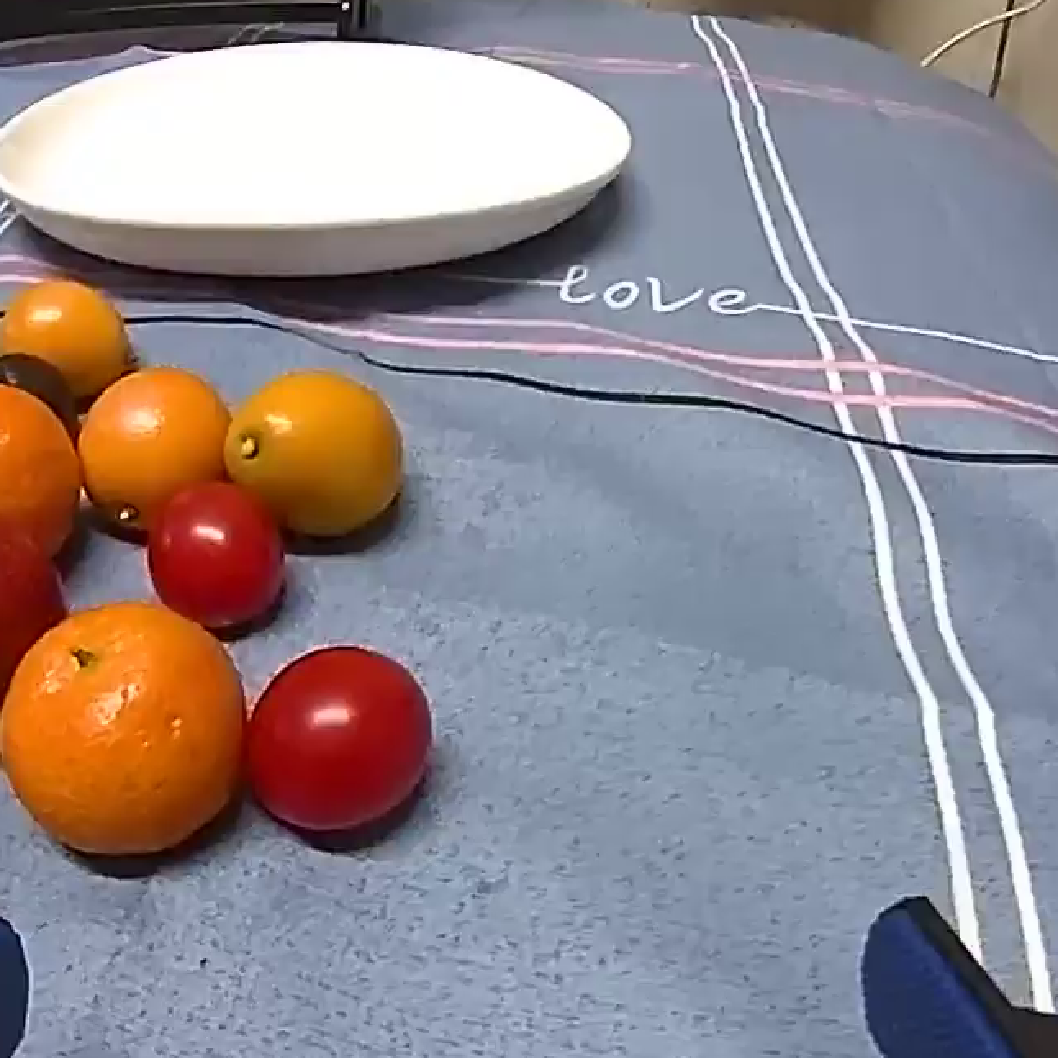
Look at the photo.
the red tomato @ 339,734 physical width (centimeters) ... 3.0
the red tomato @ 339,734 observed depth (centimeters) ... 16.2
distant one of the white plate, the small orange @ 56,321 ... white plate
